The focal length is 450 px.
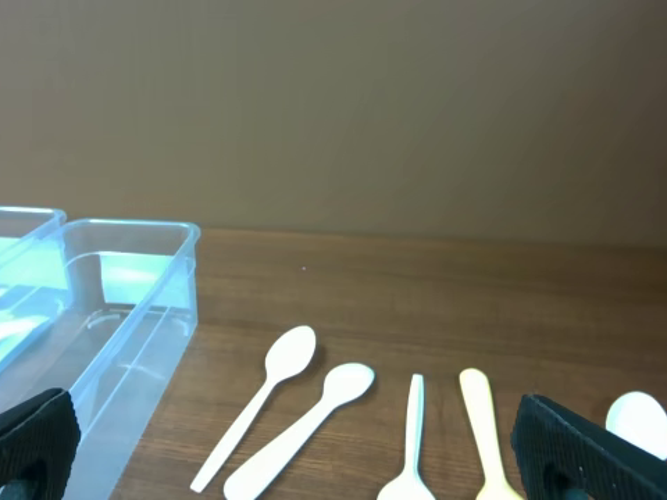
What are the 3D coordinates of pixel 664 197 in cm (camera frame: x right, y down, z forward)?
(41.5, -6.6, 60.0)

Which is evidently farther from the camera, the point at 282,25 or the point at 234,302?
the point at 282,25

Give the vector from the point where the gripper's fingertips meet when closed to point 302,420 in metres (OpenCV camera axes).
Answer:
(-0.015, 0.090, 0.234)

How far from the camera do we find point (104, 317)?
0.43 metres

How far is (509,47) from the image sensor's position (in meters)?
0.52

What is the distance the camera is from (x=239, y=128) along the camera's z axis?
57.9 cm

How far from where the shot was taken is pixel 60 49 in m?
0.54

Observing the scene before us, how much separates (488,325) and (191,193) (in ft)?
1.38

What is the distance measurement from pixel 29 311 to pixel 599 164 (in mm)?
670

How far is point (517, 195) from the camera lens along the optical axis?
0.61m

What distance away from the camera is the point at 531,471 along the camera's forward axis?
92mm

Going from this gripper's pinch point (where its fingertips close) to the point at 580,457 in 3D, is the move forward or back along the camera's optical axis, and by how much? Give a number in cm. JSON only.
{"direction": "back", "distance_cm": 1.7}

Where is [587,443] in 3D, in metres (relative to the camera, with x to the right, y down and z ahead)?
(0.040, 0.031, 0.076)

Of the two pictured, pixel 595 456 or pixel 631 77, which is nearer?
pixel 595 456

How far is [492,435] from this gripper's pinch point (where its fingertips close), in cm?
28.0

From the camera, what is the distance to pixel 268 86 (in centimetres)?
55.3

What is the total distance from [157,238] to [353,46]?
1.051 feet

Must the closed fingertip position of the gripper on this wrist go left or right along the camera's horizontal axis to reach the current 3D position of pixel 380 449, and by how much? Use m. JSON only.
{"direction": "right", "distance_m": 0.040}

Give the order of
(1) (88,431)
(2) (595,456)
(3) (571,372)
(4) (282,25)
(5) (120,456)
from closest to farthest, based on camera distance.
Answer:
(2) (595,456) < (1) (88,431) < (5) (120,456) < (3) (571,372) < (4) (282,25)

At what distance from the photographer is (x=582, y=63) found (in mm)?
530

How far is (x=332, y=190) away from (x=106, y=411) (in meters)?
0.42

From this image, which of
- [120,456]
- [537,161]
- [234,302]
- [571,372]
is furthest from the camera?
[537,161]

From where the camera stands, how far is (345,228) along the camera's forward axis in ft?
2.10

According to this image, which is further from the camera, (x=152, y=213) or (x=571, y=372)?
(x=152, y=213)

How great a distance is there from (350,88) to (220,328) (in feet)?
1.07

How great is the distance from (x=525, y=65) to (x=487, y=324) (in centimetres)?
30.2

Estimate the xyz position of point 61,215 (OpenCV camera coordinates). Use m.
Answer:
(-0.264, -0.033, 0.416)
